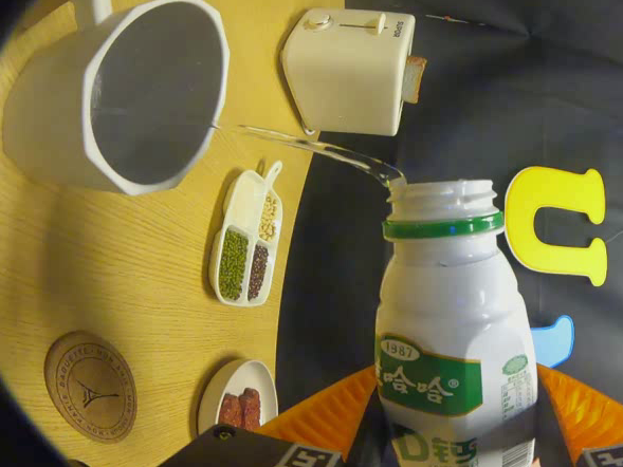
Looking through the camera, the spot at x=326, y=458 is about 7.2 centimetres away.
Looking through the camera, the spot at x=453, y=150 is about 87.2 centimetres away.
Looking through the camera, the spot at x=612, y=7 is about 61.7 centimetres away.
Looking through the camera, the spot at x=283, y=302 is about 84.2 centimetres away.
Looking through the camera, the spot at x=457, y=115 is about 90.3 centimetres away.
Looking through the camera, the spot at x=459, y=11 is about 92.6 centimetres away.
